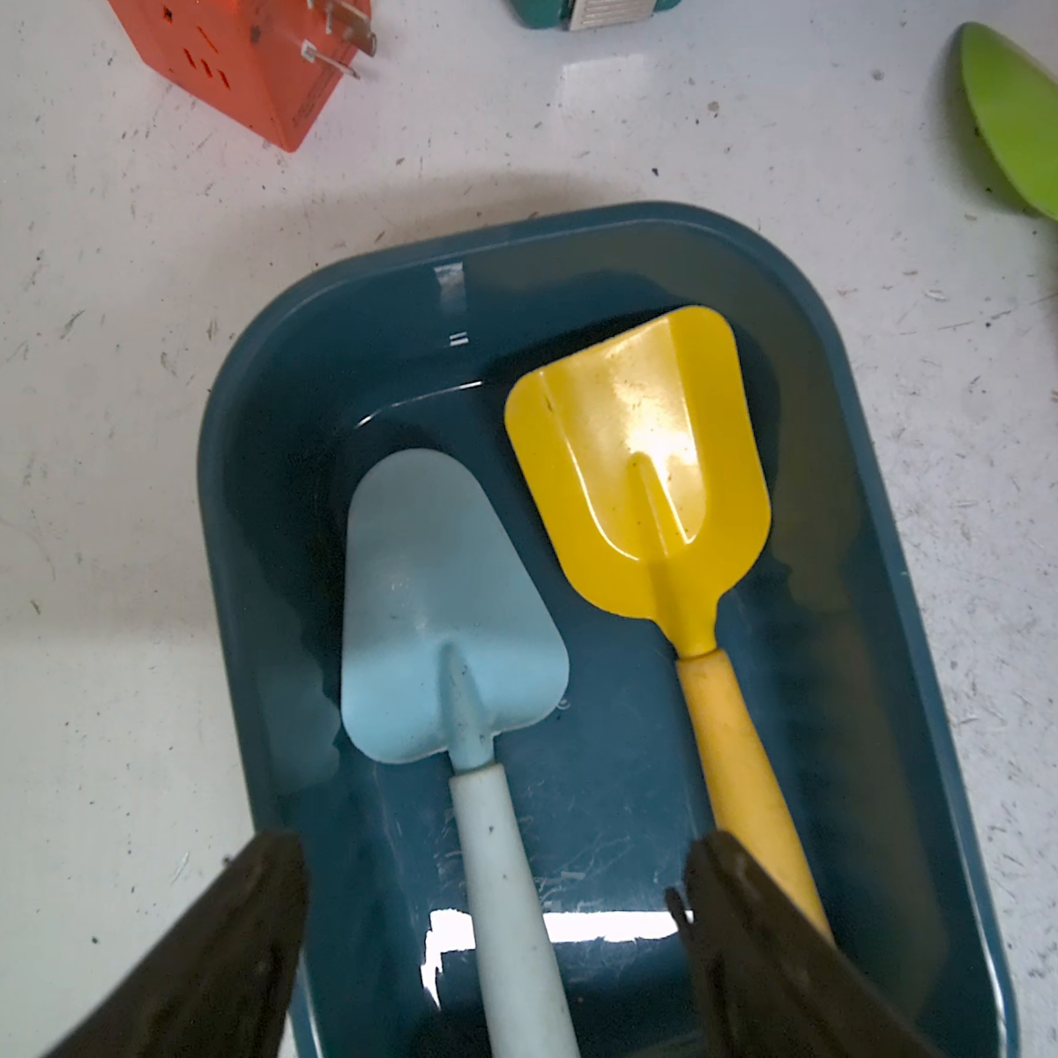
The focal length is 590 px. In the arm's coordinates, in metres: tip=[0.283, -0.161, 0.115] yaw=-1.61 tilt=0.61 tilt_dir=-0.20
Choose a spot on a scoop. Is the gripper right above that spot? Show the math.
Scoop: pixel (454, 659)
Where the gripper would land: (463, 739)
Offset right in the picture ≈ -0.004 m
Offset up in the picture ≈ 0.024 m
Picture right, in the arm's axes = (cos(yaw), sin(yaw)) = (cos(-1.61), sin(-1.61)) = (-0.039, -0.999)
Picture up, in the arm's axes = (-sin(yaw), cos(yaw)) = (0.999, -0.039)
Move = offset right × picture right + offset up × picture up = -0.004 × (-0.039, -0.999) + 0.024 × (0.999, -0.039) = (0.024, 0.003) m
New position = tip + move = (0.283, -0.161) + (0.024, 0.003) = (0.307, -0.158) m
Length of the move = √(0.024² + 0.003²) = 0.024 m
Lined up (within 0.02 m)? 0.024 ≥ 0.02, so no
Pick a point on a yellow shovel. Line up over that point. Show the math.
Yellow shovel: pixel (630, 420)
Where the gripper would land: (463, 739)
Offset right in the picture ≈ 0.049 m
Offset up in the picture ≈ 0.092 m
Picture right, in the arm's axes = (cos(yaw), sin(yaw)) = (cos(-1.61), sin(-1.61)) = (-0.039, -0.999)
Picture up, in the arm's axes = (-sin(yaw), cos(yaw)) = (0.999, -0.039)
Move = offset right × picture right + offset up × picture up = 0.049 × (-0.039, -0.999) + 0.092 × (0.999, -0.039) = (0.090, -0.053) m
New position = tip + move = (0.283, -0.161) + (0.090, -0.053) = (0.373, -0.214) m
Length of the move = √(0.090² + (-0.053)²) = 0.104 m
Lined up to begin with (within 0.02 m)? 0.104 ≥ 0.02, so no
